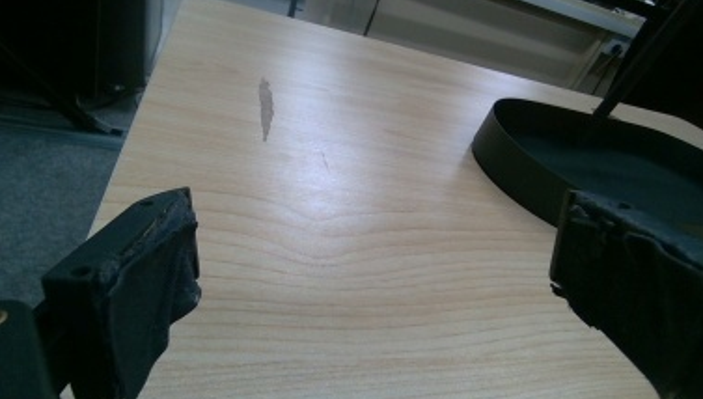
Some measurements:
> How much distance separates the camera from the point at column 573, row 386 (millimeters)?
Roughly 163 millimeters from the viewpoint.
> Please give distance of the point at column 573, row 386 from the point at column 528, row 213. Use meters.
Close to 0.125 meters.
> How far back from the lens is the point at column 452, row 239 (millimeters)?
Somewhere near 217 millimeters.
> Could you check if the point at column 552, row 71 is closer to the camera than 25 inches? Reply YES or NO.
NO
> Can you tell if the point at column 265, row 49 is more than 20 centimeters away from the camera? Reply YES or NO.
YES
